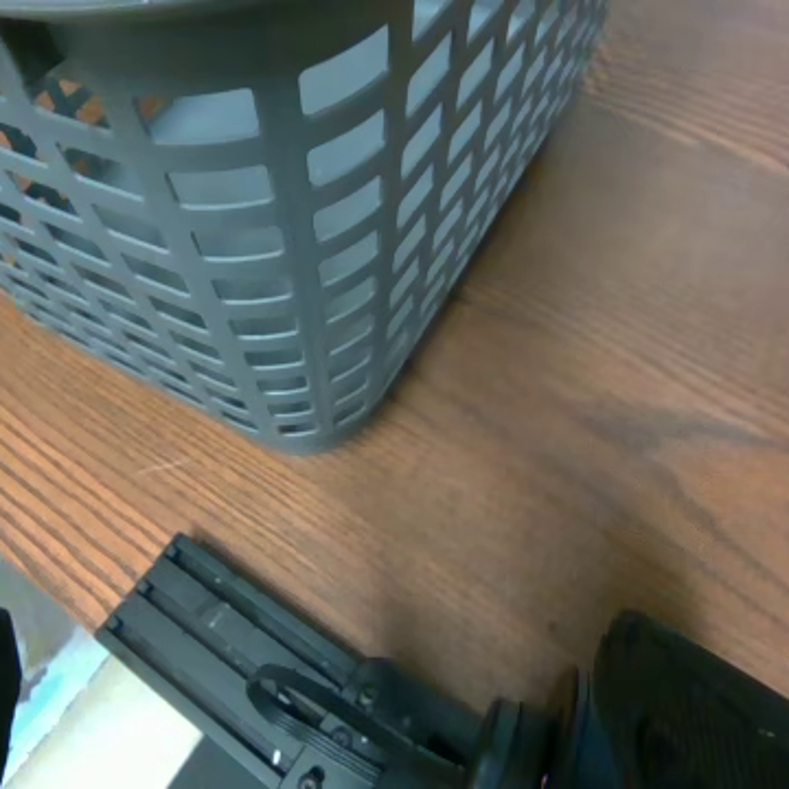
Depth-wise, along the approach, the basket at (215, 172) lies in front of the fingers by 11.0 cm.
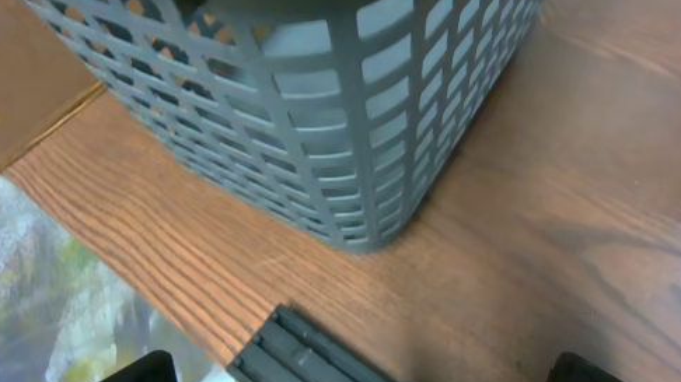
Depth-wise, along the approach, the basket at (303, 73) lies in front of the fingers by 10.7 cm.
